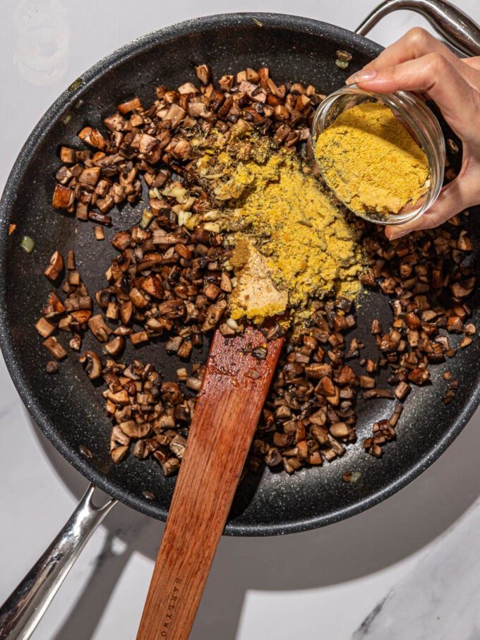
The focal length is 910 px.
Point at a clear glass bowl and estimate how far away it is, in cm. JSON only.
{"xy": [411, 121], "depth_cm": 48.2}
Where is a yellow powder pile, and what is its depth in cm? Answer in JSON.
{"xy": [296, 229], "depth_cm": 51.3}
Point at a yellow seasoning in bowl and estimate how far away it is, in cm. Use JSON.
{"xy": [372, 161], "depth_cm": 48.7}
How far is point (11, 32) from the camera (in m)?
0.572
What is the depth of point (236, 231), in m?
0.521
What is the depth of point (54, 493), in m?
0.577
